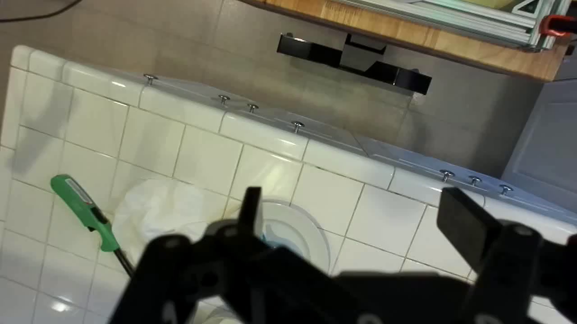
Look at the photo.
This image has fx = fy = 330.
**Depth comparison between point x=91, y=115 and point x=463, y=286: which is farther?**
Point x=91, y=115.

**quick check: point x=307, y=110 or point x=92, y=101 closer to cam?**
Point x=92, y=101.

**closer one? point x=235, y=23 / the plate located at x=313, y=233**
The plate located at x=313, y=233.

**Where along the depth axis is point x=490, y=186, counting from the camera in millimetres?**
642 millimeters.

